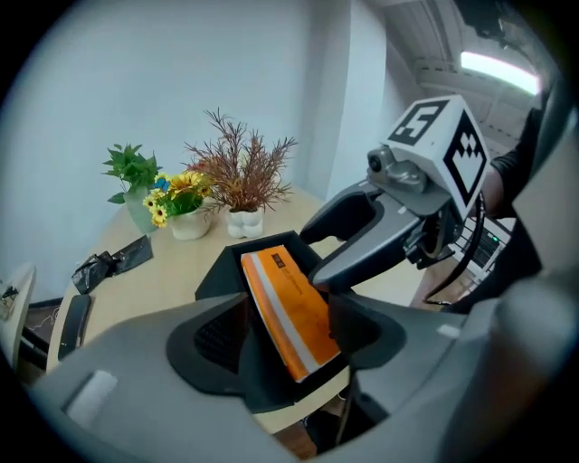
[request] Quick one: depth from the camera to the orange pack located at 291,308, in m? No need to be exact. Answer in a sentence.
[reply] I'd estimate 0.13 m.
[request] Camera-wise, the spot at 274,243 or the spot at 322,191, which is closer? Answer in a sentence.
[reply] The spot at 274,243 is nearer.
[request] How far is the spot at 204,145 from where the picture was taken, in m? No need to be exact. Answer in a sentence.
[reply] The depth is 0.64 m.
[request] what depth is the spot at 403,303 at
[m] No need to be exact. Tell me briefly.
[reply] Looks like 0.24 m.
